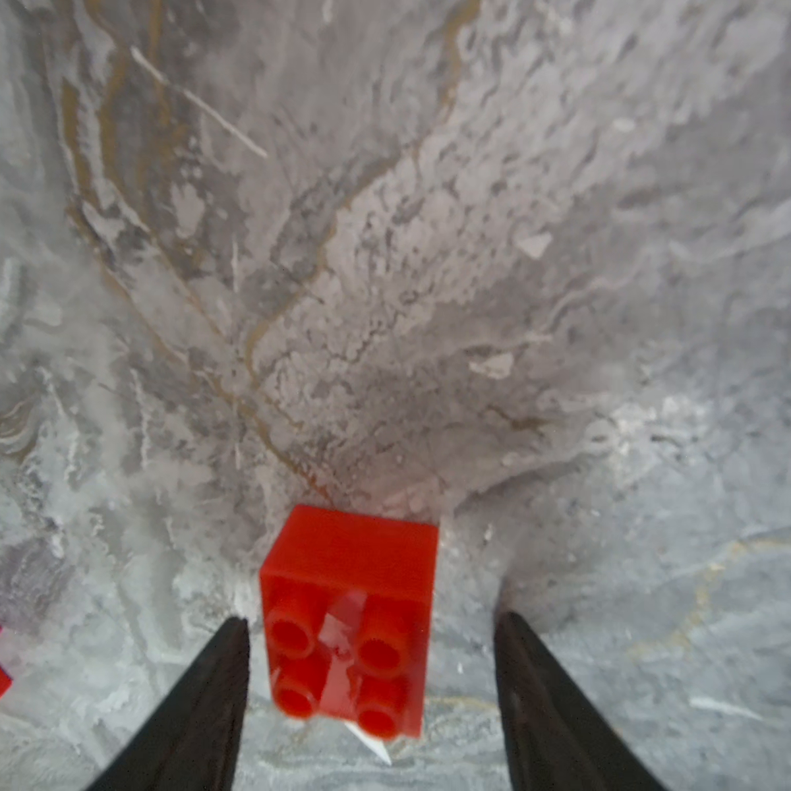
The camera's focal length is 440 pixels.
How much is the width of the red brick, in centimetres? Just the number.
3.1
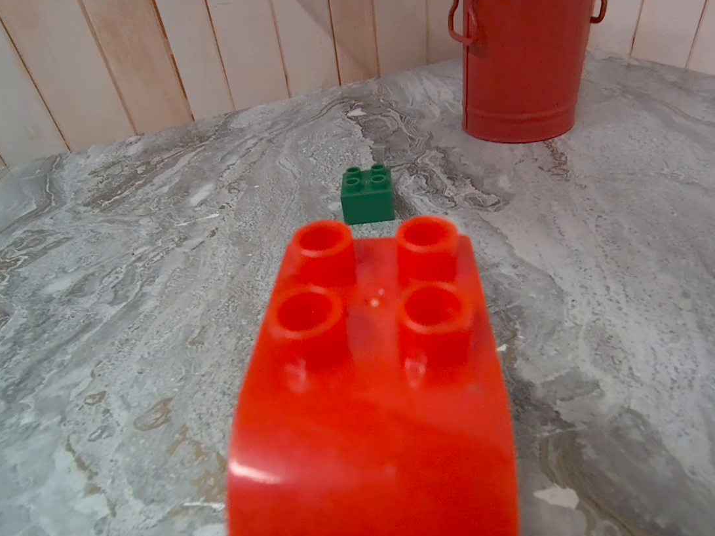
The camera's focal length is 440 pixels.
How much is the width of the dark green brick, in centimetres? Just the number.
3.2
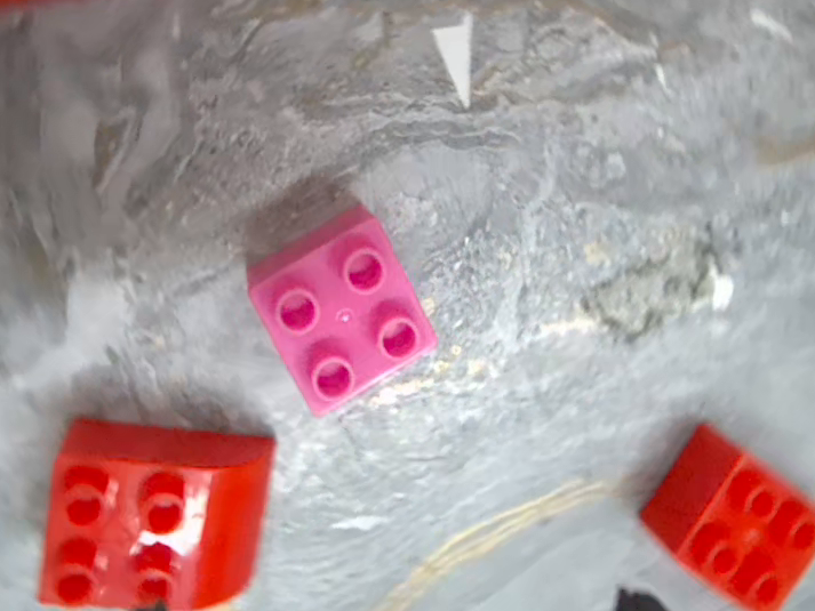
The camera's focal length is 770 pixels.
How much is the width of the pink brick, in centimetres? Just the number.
3.1
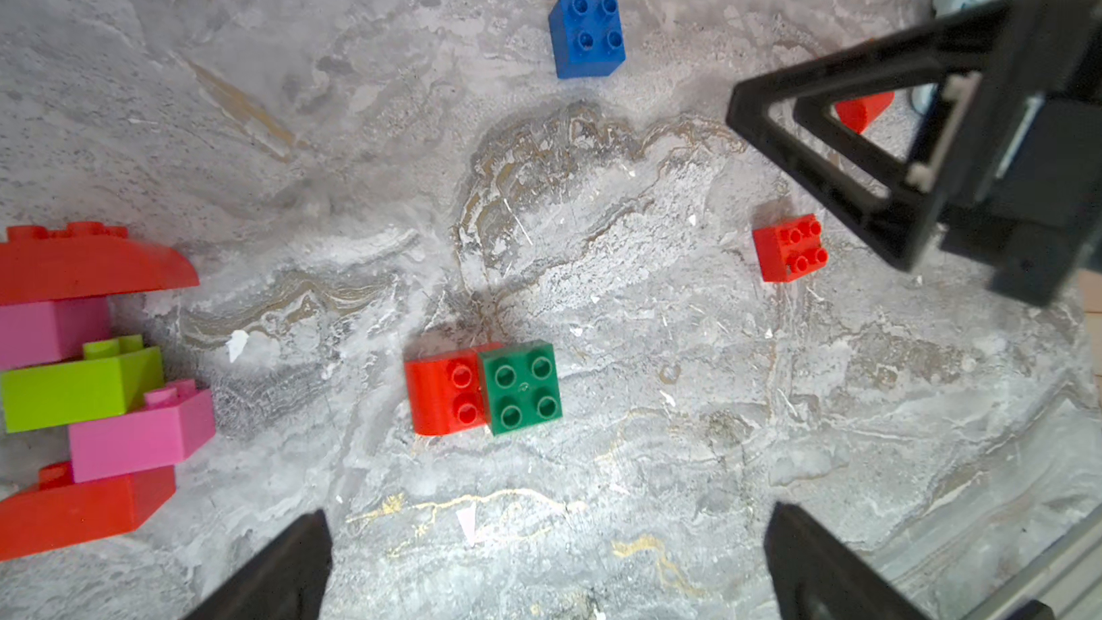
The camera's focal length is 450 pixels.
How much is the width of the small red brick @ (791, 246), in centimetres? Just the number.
3.8
